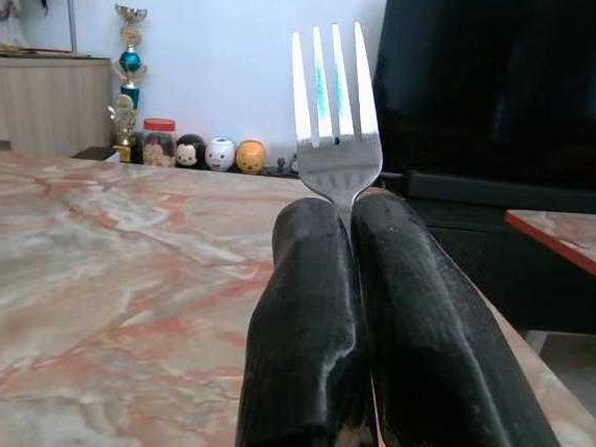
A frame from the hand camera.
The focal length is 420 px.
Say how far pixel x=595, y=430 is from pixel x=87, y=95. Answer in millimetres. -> about 1370 mm
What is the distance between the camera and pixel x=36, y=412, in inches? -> about 10.0 in
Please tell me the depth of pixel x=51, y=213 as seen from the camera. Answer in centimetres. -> about 54.8 cm
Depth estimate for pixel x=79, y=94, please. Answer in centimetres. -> about 118.7 cm
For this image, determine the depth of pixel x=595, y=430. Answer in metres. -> about 0.299 m
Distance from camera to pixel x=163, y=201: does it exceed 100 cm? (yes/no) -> no
